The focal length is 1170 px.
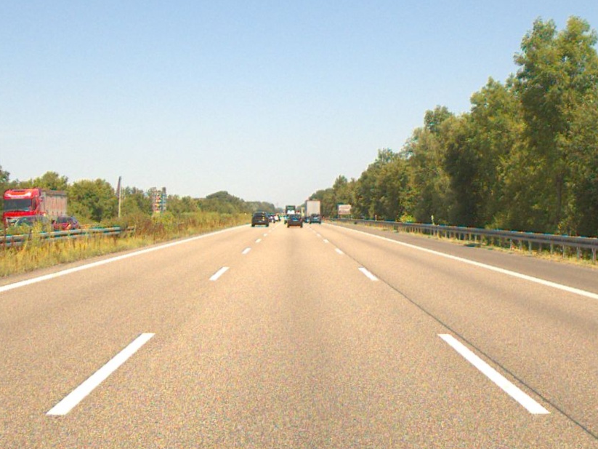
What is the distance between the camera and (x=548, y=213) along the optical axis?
62.2 metres

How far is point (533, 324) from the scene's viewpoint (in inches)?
628

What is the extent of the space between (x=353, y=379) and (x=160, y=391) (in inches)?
71.6

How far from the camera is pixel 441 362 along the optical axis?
12.1m

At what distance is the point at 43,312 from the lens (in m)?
18.0

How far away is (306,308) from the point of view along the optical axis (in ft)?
61.1

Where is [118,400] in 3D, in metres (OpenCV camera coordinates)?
(-1.47, 1.35, 9.54)

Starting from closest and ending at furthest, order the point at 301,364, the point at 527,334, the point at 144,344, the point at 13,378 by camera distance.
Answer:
the point at 13,378, the point at 301,364, the point at 144,344, the point at 527,334

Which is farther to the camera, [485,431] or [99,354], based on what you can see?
[99,354]

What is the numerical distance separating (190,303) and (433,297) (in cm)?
440

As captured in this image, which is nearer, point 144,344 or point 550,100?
point 144,344

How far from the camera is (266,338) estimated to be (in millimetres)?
14203

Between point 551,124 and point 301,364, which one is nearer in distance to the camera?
point 301,364

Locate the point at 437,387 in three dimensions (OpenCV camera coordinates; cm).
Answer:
(120, 135, 1024)

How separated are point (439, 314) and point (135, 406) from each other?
8.95m

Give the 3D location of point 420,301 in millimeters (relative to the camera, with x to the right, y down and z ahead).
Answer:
(2051, 1248, 19875)

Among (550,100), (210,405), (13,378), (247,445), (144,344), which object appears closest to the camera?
(247,445)

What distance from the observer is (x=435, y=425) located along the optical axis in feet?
27.7

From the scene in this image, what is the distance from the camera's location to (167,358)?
12.4 metres

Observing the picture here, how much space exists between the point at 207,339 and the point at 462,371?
13.0ft

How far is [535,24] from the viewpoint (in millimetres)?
52707

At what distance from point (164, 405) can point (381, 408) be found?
171 centimetres

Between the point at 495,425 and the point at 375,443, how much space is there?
1.11 metres
